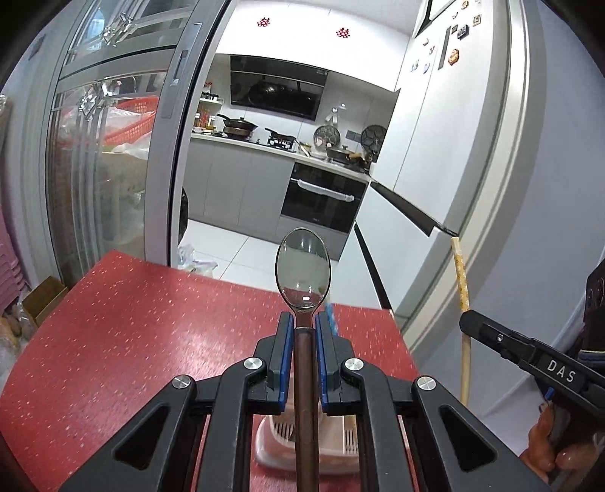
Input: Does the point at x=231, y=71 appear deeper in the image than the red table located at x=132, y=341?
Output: yep
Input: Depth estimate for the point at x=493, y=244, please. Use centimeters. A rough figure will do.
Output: Maybe 36 centimeters.
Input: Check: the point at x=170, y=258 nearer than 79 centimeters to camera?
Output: yep
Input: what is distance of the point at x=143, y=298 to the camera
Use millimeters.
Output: 398 millimeters, roughly.
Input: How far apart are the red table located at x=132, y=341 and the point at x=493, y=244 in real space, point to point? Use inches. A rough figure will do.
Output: I'd say 28 inches.
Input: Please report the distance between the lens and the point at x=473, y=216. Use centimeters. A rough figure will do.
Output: 39 centimeters from the camera.
